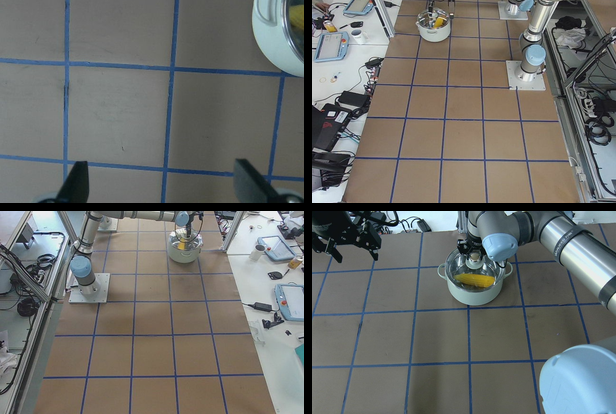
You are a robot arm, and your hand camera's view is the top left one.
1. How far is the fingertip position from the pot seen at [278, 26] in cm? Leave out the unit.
35.3
